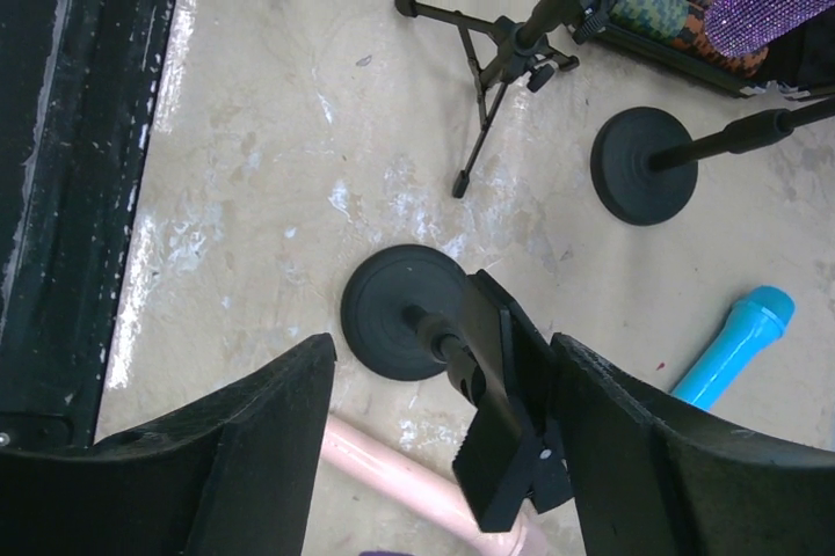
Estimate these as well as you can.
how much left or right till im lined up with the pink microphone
The side-to-side move that centers the gripper on the pink microphone is 15.9 centimeters right.

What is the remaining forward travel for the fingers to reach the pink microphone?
The forward distance from the fingertips along the approach axis to the pink microphone is 19.5 centimeters.

